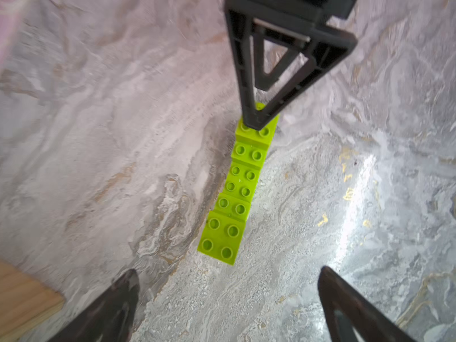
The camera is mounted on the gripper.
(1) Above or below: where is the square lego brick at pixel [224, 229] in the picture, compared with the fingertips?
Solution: above
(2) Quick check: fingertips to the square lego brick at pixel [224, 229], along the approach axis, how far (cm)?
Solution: 5.8 cm
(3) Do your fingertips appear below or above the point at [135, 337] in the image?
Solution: above
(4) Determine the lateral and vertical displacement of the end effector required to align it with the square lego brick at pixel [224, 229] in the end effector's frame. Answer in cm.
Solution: left 0.4 cm, then down 2.6 cm
